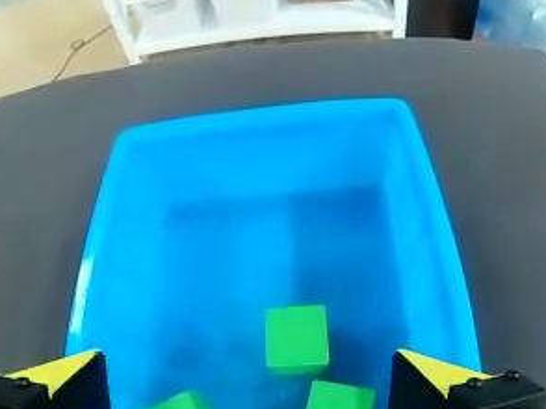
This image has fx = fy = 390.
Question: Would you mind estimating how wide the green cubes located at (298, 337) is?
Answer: It's about 31 millimetres across.

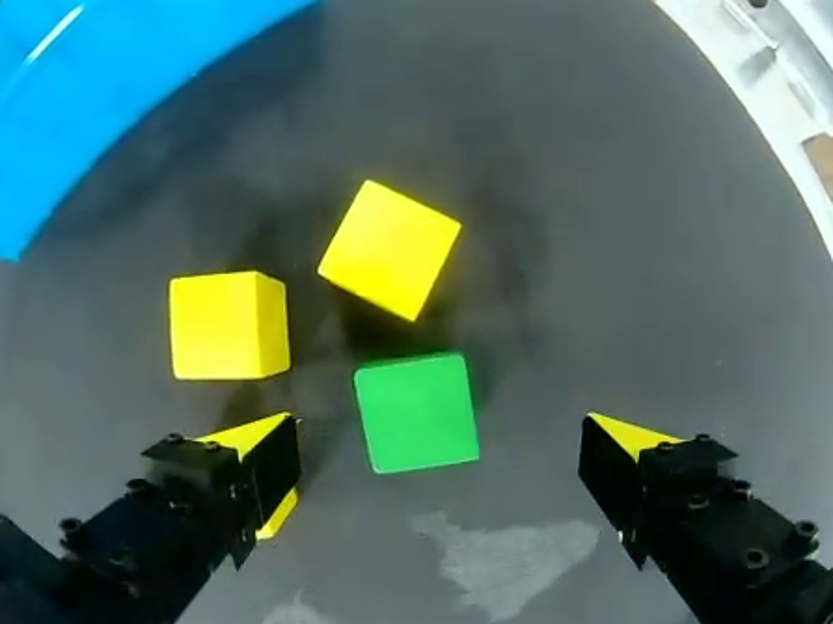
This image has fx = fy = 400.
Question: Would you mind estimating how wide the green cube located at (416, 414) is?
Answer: It's about 29 millimetres across.

